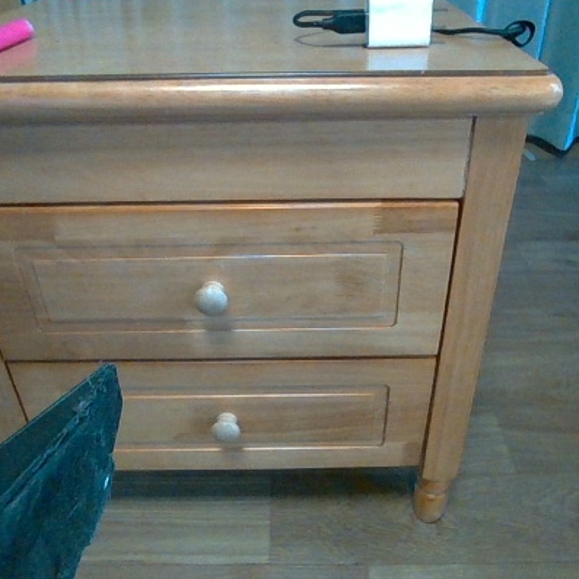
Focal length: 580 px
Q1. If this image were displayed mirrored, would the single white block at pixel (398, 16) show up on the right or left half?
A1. left

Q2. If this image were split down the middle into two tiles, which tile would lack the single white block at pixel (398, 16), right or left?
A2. left

